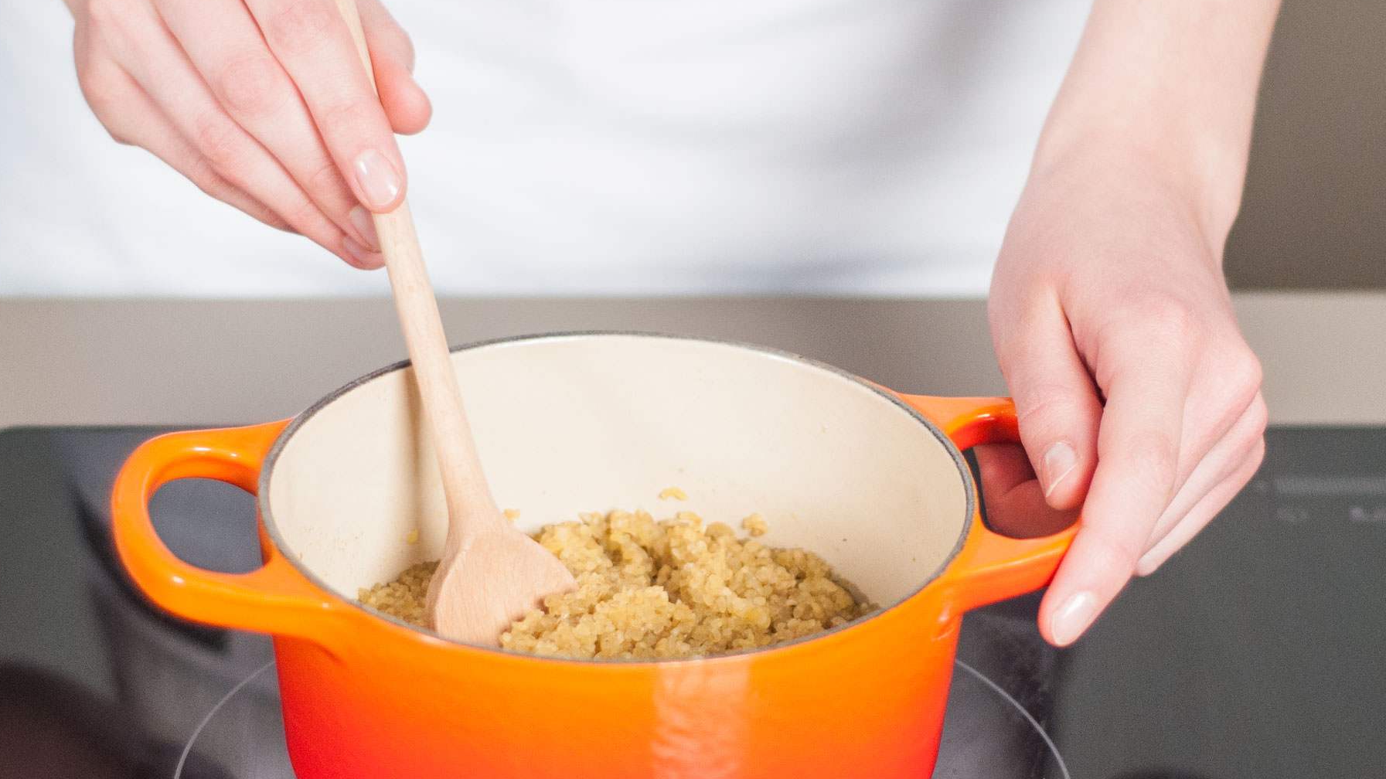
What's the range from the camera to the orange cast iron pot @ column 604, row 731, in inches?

About 21.8 inches from the camera.

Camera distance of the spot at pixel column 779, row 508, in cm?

Looks like 73.0 centimeters.

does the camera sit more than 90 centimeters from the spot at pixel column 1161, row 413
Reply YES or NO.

NO

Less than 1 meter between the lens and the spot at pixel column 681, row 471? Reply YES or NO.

YES

